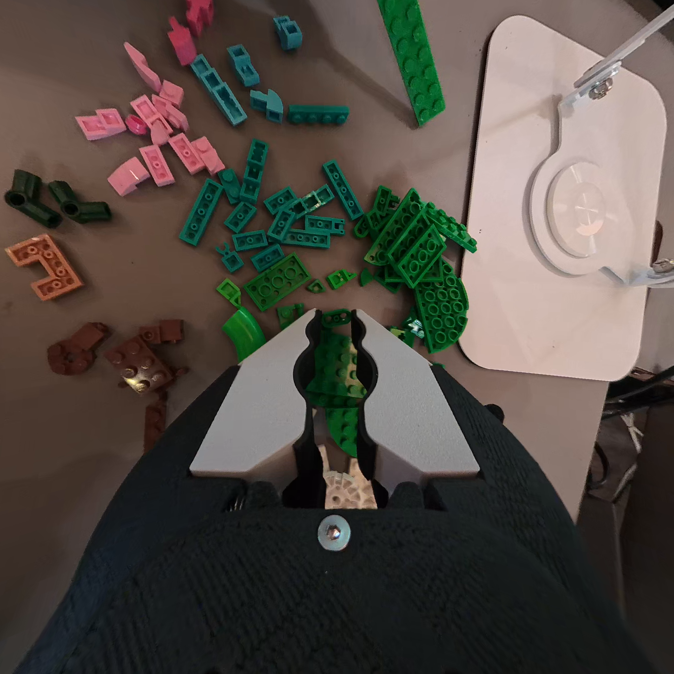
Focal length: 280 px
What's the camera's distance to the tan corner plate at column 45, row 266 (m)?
0.119 meters

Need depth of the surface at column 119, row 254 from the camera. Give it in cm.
13.1 centimeters

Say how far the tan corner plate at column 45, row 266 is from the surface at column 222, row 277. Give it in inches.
2.7 inches

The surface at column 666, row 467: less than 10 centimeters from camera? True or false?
false

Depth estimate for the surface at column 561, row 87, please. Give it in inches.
7.5 inches

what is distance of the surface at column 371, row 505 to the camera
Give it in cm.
16.2 centimeters

